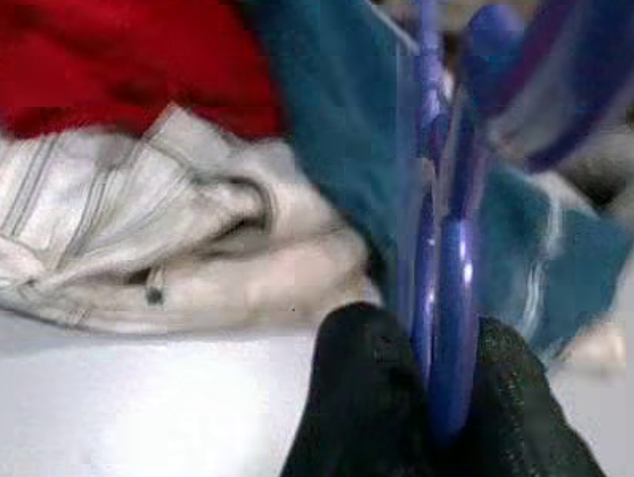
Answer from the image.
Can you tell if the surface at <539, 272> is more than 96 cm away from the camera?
No
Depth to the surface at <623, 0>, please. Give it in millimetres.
47 mm
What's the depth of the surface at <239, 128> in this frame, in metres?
0.385 m
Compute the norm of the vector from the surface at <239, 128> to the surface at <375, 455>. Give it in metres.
0.339 m
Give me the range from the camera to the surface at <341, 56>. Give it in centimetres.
38.9 cm
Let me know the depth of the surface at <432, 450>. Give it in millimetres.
66 mm
